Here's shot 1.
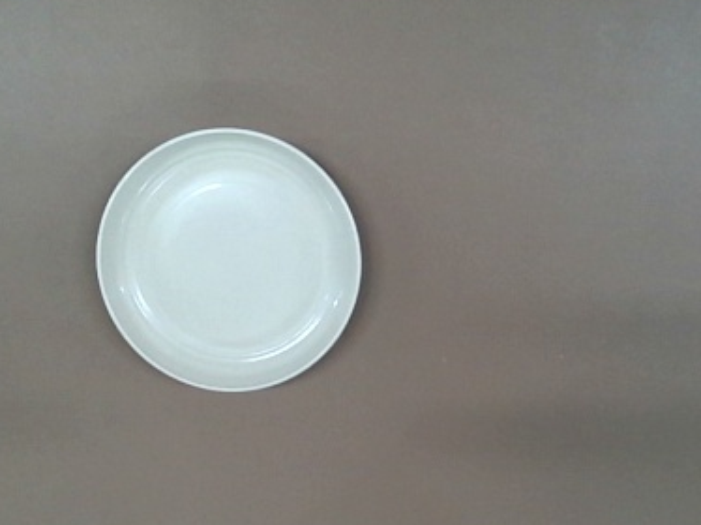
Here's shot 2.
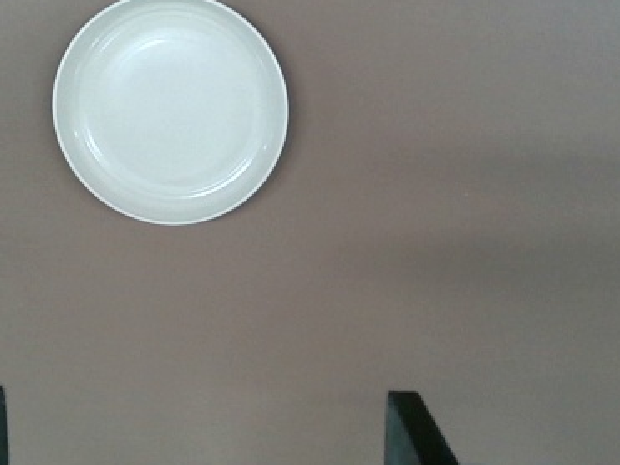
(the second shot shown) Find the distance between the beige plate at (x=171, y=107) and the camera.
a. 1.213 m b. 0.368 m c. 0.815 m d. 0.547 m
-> d
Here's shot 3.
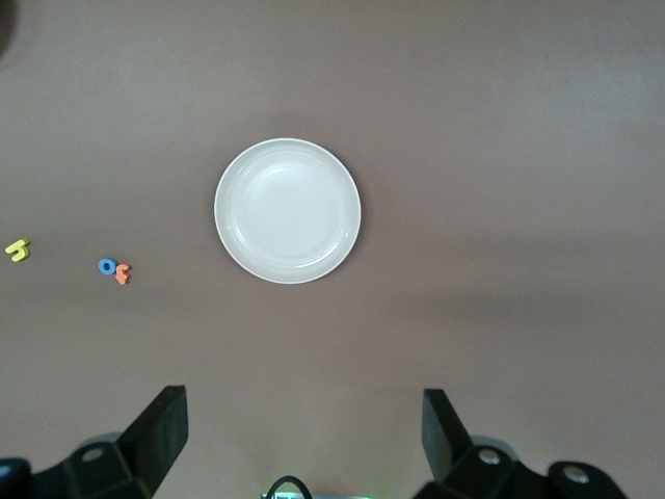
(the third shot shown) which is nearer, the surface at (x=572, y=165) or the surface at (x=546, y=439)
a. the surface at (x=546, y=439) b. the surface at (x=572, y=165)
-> b
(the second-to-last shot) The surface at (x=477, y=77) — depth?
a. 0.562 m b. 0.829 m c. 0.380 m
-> a
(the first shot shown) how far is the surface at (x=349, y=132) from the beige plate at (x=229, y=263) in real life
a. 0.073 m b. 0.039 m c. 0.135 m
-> c
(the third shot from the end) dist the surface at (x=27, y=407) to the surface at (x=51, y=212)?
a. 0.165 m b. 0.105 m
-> a
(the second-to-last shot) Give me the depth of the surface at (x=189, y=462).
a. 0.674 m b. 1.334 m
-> a
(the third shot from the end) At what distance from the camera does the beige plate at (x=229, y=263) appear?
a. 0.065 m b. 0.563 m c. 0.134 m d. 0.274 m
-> b
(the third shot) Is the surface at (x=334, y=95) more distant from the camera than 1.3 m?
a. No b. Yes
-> a
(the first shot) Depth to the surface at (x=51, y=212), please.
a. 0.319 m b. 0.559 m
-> b
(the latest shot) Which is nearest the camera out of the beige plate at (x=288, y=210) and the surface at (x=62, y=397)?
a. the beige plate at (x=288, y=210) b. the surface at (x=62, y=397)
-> a
